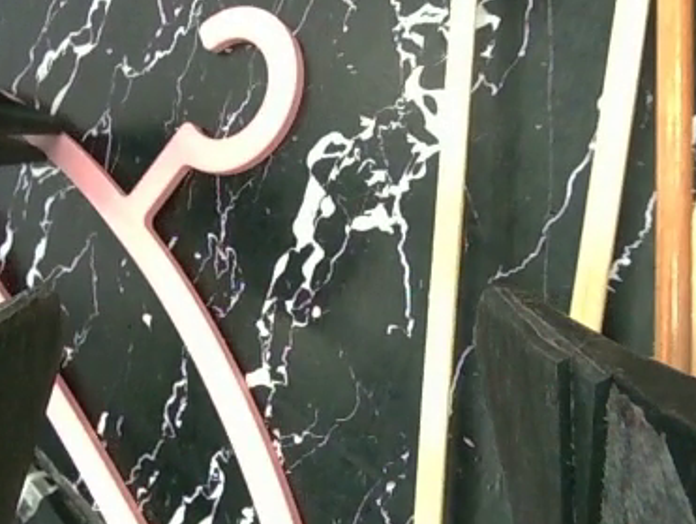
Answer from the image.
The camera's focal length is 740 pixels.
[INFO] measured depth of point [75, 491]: 14.6 in.
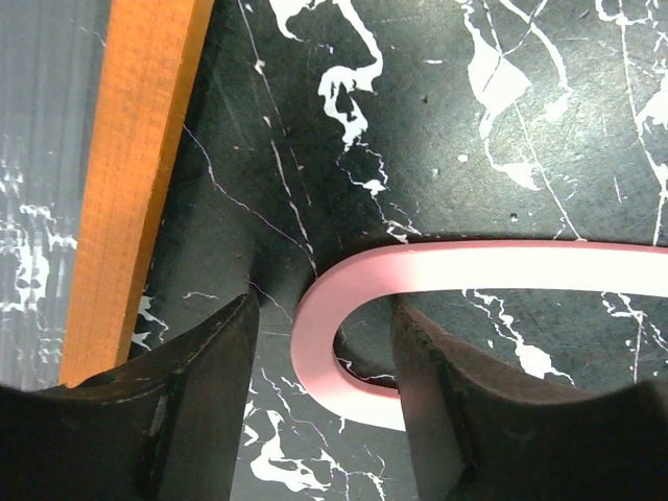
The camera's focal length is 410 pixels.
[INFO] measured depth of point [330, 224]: 5.4 in.
